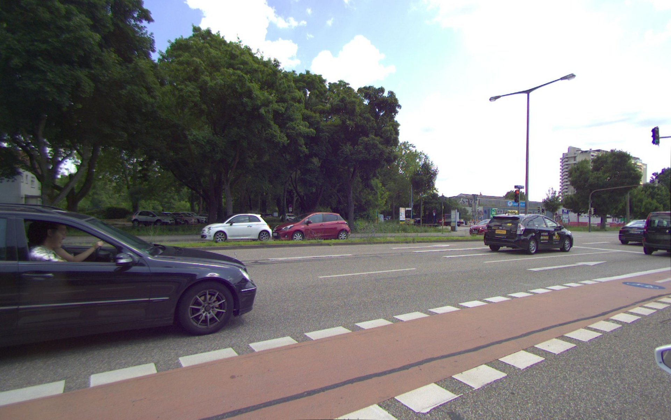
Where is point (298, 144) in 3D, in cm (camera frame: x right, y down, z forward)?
(-291, -484, 2529)

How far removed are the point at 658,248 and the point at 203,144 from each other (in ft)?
79.1

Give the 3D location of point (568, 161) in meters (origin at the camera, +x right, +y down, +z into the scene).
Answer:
(36.34, -7.66, 54.33)

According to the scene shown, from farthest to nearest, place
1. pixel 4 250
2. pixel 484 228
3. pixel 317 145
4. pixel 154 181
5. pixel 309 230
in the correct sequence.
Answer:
pixel 154 181
pixel 317 145
pixel 309 230
pixel 484 228
pixel 4 250

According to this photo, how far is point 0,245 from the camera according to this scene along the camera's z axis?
401cm

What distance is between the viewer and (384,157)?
86.8ft

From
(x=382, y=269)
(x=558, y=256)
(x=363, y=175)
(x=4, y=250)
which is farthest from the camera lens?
(x=363, y=175)

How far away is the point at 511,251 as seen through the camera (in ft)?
44.6

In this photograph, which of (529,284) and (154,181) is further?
(154,181)

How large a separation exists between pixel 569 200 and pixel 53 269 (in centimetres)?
7761

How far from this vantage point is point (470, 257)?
11.3m

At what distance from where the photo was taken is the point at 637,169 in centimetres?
4962

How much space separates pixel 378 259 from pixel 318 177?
1742 centimetres

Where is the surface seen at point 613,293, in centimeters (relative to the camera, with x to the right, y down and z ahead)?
(518, 145, 648)

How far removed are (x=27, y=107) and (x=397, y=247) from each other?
20039 mm

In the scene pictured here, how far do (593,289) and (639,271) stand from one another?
404cm

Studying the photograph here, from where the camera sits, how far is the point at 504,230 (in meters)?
13.5

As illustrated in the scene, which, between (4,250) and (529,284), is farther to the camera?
(529,284)

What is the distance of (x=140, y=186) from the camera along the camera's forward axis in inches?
2024

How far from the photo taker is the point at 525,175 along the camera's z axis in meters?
23.7

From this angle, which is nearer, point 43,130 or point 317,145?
point 43,130

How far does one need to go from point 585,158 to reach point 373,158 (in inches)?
1728

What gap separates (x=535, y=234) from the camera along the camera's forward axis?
13811 millimetres
